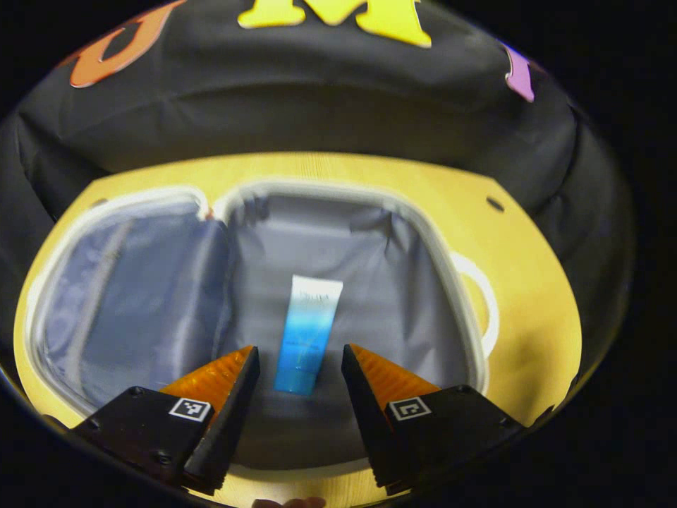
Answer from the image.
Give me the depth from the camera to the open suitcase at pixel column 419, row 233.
~22.6 centimeters
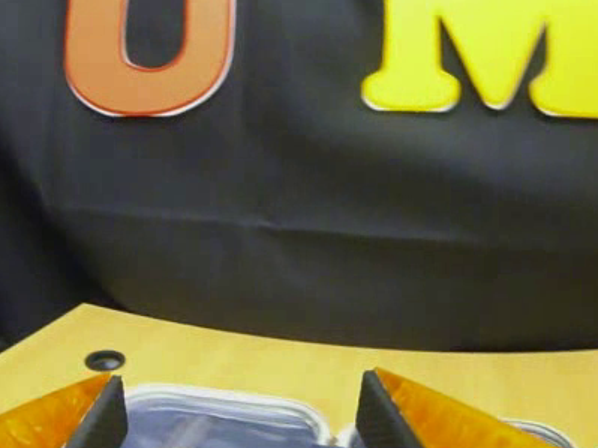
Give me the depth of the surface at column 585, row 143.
~50.2 centimeters
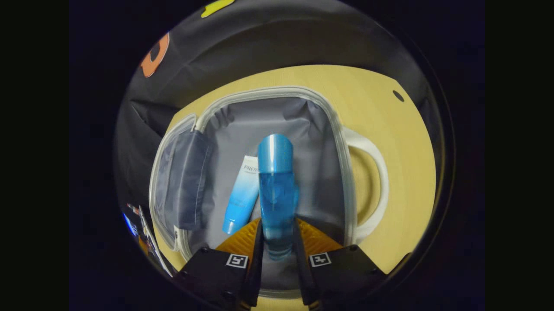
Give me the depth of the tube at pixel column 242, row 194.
~18.6 centimeters
